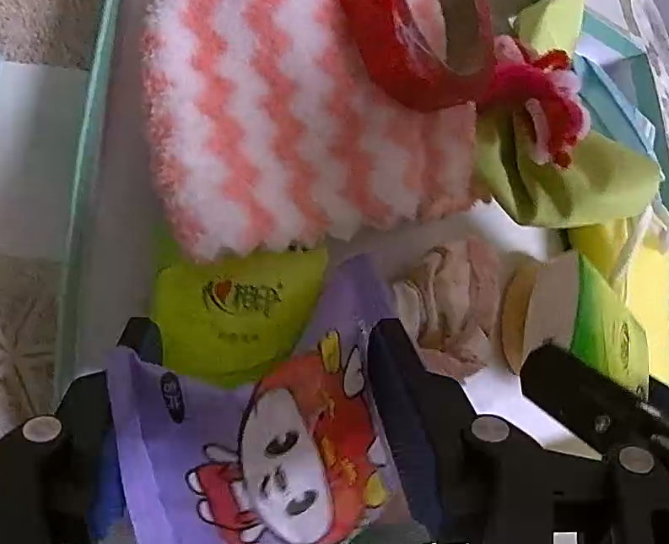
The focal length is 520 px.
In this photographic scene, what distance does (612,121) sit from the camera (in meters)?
0.222

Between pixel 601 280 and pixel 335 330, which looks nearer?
pixel 335 330

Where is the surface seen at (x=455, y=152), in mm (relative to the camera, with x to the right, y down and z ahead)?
(39, -37, 158)

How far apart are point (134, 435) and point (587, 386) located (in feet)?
0.399

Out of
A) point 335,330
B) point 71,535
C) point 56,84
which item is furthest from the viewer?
point 56,84

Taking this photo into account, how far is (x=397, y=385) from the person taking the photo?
9.8 centimetres

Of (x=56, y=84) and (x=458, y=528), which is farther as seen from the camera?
(x=56, y=84)

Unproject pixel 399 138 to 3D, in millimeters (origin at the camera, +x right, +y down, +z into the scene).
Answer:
(19, -36, 140)

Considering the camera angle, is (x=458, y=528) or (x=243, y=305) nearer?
(x=458, y=528)

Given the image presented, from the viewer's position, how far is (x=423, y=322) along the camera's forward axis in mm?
163

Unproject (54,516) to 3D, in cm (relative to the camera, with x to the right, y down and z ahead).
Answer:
(-4.0, 3.9, 6.4)

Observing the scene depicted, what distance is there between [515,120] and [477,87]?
0.056 m

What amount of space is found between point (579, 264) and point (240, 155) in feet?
0.398

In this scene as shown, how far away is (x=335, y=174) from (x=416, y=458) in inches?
3.12

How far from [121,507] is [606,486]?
0.270 feet

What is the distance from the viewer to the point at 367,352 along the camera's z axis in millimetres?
115

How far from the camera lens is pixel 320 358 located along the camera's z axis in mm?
107

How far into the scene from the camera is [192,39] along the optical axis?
12.3 cm

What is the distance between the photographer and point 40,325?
133mm

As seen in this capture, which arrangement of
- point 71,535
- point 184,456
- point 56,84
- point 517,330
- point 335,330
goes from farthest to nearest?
point 517,330 → point 56,84 → point 335,330 → point 184,456 → point 71,535

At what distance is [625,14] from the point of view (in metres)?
0.323

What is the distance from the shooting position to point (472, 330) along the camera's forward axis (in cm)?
17.3

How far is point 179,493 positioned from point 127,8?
149 millimetres
